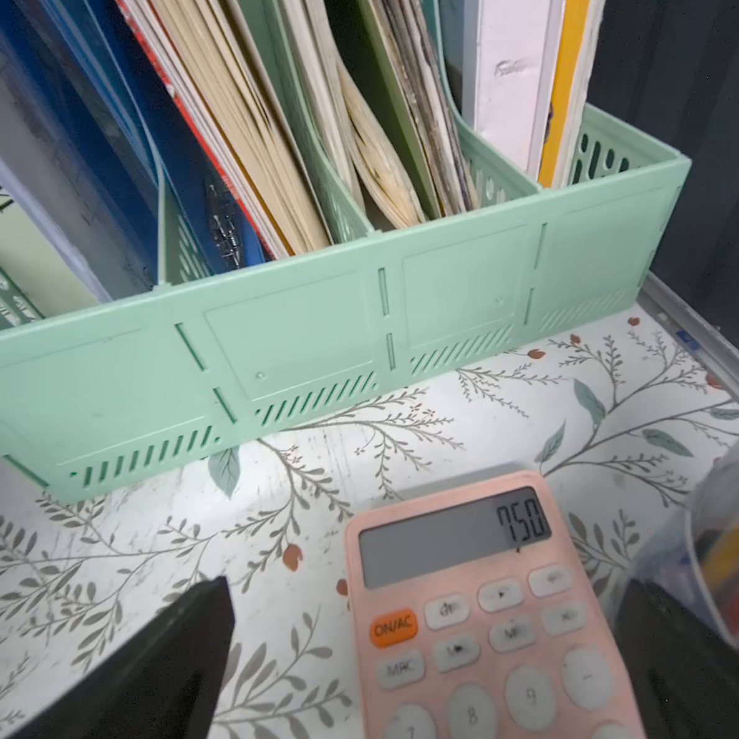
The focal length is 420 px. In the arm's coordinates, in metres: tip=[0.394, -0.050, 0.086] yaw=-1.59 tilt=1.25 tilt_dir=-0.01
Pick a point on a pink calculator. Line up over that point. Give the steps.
Pink calculator: at (470, 632)
Going straight down, the gripper lands at: (436, 678)
Offset right in the image: about 0.013 m
Offset up in the image: about 0.013 m
Image right, in the arm's axes = (cos(yaw), sin(yaw)) = (cos(-1.59), sin(-1.59)) = (-0.019, -1.000)
Image up, in the arm's axes = (-sin(yaw), cos(yaw)) = (1.000, -0.019)
Move = offset right * image right + offset up * image up = 0.013 * (-0.019, -1.000) + 0.013 * (1.000, -0.019) = (0.013, -0.013) m
New position = tip + move = (0.394, -0.050) + (0.013, -0.013) = (0.407, -0.063) m
Length of the move = sqrt(0.013^2 + (-0.013)^2) = 0.018 m
Lined up to begin with (within 0.02 m)? 0.018 < 0.02, so yes
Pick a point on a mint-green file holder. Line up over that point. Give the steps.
Mint-green file holder: at (302, 349)
Going straight down, the gripper lands at: (436, 678)
Offset right in the image: about -0.062 m
Offset up in the image: about 0.114 m
Image right, in the arm's axes = (cos(yaw), sin(yaw)) = (cos(-1.59), sin(-1.59)) = (-0.019, -1.000)
Image up, in the arm's axes = (-sin(yaw), cos(yaw)) = (1.000, -0.019)
Move = offset right * image right + offset up * image up = -0.062 * (-0.019, -1.000) + 0.114 * (1.000, -0.019) = (0.115, 0.060) m
New position = tip + move = (0.394, -0.050) + (0.115, 0.060) = (0.509, 0.010) m
Length of the move = sqrt(0.115^2 + 0.060^2) = 0.130 m
Lined up to begin with (within 0.02 m)? 0.130 >= 0.02, so no
